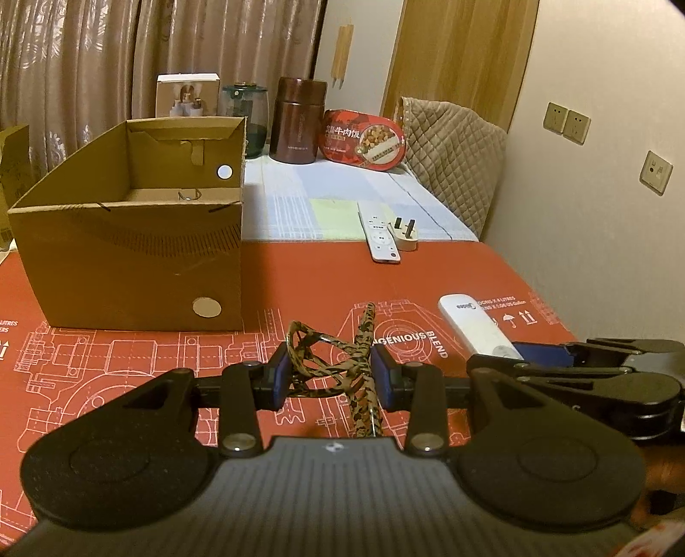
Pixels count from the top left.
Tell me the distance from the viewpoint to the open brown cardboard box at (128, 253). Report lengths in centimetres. Roughly 20.4 centimetres from the viewpoint.
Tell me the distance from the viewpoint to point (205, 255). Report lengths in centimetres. Roughly 22.6 centimetres from the viewpoint.
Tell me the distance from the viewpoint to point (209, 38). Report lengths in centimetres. Roughly 108.8 centimetres from the viewpoint.
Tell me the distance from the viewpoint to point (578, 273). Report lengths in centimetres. Roughly 76.6 centimetres from the viewpoint.
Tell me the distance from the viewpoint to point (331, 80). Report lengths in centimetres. Roughly 110.6 centimetres from the viewpoint.
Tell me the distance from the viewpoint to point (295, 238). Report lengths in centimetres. Roughly 43.2 centimetres from the viewpoint.
